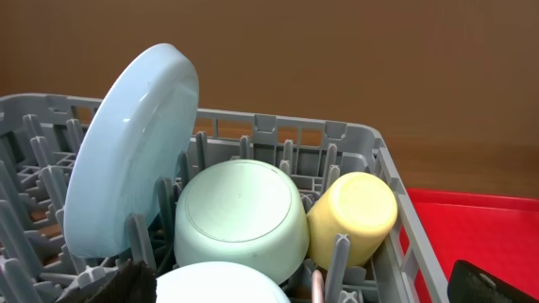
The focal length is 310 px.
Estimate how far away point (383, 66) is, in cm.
54.8
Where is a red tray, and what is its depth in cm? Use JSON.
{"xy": [533, 242], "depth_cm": 37.5}
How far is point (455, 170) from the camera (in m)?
0.525
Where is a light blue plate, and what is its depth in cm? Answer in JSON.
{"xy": [137, 138], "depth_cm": 17.8}
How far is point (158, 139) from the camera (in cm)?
21.6
